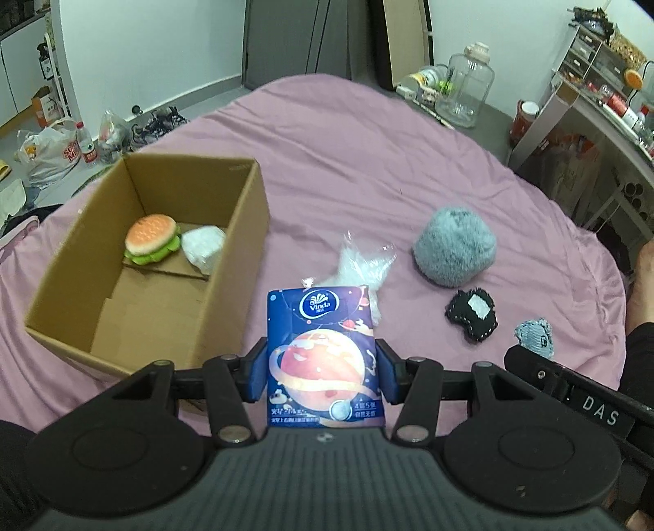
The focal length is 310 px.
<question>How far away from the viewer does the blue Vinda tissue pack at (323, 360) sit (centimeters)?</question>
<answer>It's roughly 11.7 centimeters from the lens.</answer>
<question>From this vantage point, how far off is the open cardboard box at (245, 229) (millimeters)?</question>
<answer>It's roughly 237 millimeters from the lens.</answer>
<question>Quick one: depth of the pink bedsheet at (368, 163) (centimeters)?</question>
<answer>42.3 centimeters.</answer>
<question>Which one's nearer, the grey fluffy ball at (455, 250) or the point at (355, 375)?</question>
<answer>The point at (355, 375) is closest.</answer>
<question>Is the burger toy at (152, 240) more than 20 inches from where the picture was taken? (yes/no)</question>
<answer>no</answer>
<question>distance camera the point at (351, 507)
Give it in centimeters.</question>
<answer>Depth: 3.9 centimeters.</answer>
